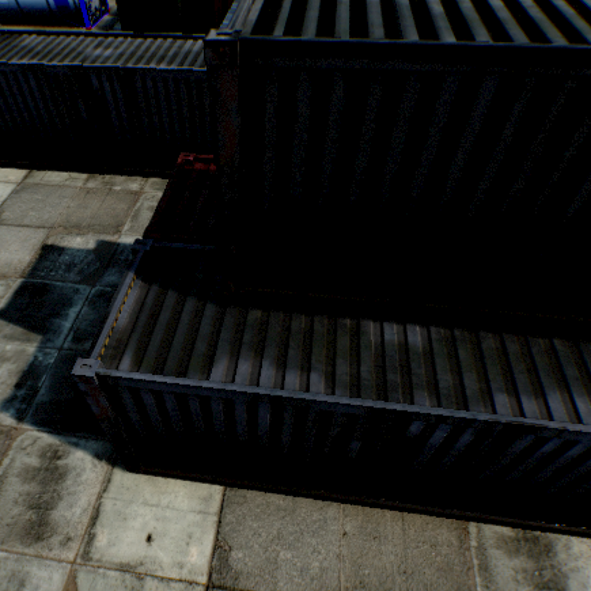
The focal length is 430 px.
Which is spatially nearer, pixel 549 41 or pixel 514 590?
pixel 549 41

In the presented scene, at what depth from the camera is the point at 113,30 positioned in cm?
2286

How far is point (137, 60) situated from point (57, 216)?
15.5ft

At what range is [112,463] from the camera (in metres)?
7.01

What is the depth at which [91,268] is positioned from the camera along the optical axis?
34.4 ft

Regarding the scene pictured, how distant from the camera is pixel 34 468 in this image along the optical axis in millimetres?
6812

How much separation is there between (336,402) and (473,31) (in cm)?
370

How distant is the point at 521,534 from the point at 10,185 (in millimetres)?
15404

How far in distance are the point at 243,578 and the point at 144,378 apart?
3.58 meters

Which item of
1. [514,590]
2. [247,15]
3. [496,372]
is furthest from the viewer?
[514,590]

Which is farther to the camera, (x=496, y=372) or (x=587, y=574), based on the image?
(x=587, y=574)

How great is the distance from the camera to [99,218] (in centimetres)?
1196

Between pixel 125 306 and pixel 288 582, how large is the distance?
4.70 metres

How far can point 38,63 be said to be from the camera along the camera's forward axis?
1149cm

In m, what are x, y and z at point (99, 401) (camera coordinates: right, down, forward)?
(-2.55, 1.38, 5.24)

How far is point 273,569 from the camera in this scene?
6.11m

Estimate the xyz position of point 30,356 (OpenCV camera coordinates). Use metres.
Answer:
(-5.61, 1.30, 8.47)

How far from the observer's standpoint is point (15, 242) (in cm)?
1101

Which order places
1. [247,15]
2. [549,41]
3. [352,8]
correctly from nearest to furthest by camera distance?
[549,41] < [247,15] < [352,8]

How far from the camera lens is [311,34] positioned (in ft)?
14.0

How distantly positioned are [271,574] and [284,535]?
0.59m

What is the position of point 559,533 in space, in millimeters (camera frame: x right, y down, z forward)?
(4082, 3770, 6955)

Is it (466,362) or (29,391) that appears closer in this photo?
(466,362)
